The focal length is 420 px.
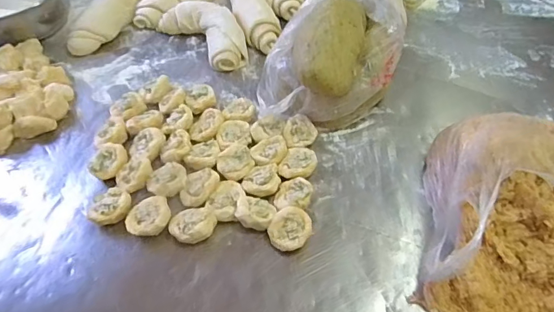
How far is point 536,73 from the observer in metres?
0.683

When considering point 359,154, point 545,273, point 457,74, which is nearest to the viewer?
point 545,273

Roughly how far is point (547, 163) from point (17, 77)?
745mm

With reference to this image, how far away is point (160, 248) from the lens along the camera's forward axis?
0.533 meters

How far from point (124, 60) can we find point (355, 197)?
46.6 centimetres

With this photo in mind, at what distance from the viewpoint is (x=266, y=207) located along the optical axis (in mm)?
536

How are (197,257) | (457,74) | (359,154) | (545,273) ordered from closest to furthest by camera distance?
(545,273)
(197,257)
(359,154)
(457,74)

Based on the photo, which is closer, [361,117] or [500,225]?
[500,225]

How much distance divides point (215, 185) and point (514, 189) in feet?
1.187

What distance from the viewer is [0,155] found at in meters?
0.637

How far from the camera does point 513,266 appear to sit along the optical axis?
1.497 feet

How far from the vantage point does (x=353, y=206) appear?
550 millimetres

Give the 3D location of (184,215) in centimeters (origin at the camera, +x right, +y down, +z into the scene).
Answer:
(-10.9, 7.0, 52.9)

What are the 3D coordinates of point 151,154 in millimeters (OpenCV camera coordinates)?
(-168, -5, 592)

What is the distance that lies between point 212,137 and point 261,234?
0.158 m

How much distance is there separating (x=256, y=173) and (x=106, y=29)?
0.418 metres

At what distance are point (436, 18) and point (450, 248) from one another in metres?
0.509

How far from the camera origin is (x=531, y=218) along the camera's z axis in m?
0.448

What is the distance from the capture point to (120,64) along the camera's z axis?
0.736 metres

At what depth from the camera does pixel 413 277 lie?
488mm

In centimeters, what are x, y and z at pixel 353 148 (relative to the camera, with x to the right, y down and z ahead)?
(11.5, -1.2, 60.9)

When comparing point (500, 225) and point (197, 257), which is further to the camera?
point (197, 257)

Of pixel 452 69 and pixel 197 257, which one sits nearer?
pixel 197 257
